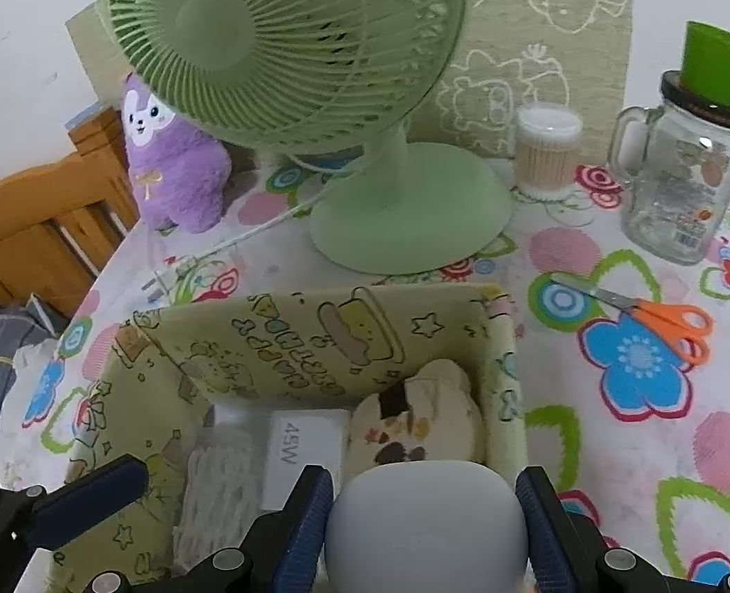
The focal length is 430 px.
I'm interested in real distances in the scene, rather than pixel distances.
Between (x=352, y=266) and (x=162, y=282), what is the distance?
19.6 cm

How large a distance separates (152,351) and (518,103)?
1.215 ft

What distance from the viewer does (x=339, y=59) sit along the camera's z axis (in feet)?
0.559

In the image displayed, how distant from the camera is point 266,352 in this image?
8.23 inches

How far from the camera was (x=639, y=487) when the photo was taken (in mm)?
179

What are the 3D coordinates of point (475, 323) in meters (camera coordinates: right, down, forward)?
(0.047, 0.011, 0.178)

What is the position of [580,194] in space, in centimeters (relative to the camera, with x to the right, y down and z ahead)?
(19.0, -10.0, 34.8)

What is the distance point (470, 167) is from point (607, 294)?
16.5 centimetres

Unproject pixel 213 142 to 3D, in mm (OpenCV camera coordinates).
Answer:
(-155, -159, 396)

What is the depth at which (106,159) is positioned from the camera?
1.523 ft

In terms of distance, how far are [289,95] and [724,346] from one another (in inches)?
12.29

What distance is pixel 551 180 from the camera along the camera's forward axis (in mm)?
335

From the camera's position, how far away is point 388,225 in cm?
33.6

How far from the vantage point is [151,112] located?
36.0cm

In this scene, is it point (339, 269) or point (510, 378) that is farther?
point (339, 269)

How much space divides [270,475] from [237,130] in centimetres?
19.0

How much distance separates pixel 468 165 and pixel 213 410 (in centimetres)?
28.7

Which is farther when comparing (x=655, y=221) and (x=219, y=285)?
(x=219, y=285)

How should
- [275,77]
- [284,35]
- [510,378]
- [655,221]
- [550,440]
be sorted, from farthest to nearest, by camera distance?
[655,221]
[550,440]
[275,77]
[284,35]
[510,378]

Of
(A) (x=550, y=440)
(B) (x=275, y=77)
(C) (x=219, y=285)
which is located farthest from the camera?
(C) (x=219, y=285)

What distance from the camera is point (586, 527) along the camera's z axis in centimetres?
7.5

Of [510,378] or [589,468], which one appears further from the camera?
[589,468]

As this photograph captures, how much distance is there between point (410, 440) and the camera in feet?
0.582
